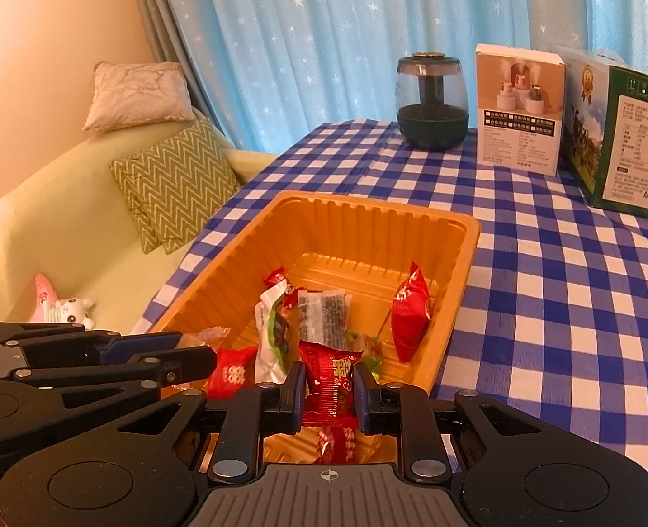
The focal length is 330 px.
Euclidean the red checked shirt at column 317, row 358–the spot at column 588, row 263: no red checked shirt in this image
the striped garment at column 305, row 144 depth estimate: no striped garment in this image
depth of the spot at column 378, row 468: 0.054 m
